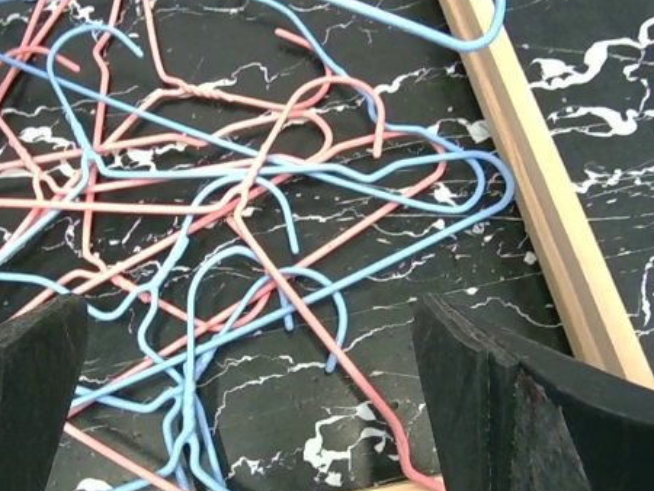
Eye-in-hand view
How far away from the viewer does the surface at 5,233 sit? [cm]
It's roughly 31.7 cm from the lens.
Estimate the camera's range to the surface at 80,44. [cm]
Estimated at 36.8 cm.
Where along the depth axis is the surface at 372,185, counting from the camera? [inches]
12.8 in.
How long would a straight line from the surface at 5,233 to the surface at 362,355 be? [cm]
~21.6 cm
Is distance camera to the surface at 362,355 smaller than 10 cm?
nope
